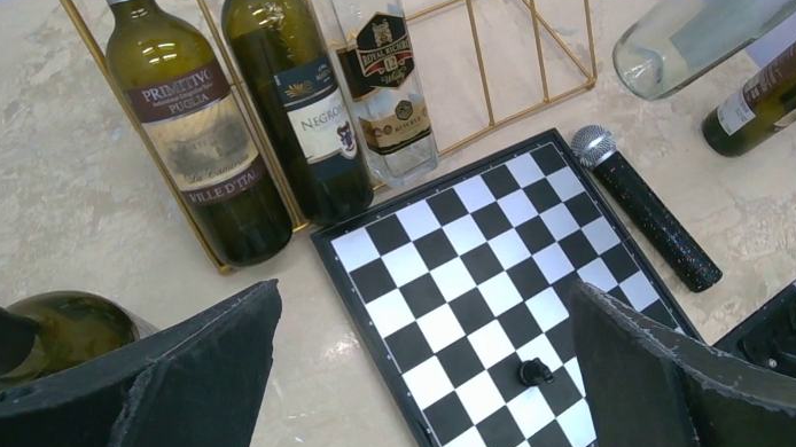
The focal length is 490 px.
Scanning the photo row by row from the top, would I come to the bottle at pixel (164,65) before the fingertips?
Yes.
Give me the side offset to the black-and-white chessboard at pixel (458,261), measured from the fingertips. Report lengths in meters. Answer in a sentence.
Measured sideways from the fingers, the position of the black-and-white chessboard at pixel (458,261) is 0.016m right.
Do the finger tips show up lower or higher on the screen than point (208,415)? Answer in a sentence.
In the photo, the finger tips appear higher than point (208,415).
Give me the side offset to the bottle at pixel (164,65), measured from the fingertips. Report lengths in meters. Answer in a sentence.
Measured sideways from the fingers, the position of the bottle at pixel (164,65) is 0.194m left.
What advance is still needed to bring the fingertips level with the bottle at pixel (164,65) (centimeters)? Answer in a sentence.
The remaining forward travel before the fingers are even with the bottle at pixel (164,65) is 22.6cm.
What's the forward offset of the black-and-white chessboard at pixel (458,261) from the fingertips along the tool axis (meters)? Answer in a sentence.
Along the gripper's pointing direction, the black-and-white chessboard at pixel (458,261) lies ahead of the fingertips by 0.212m.
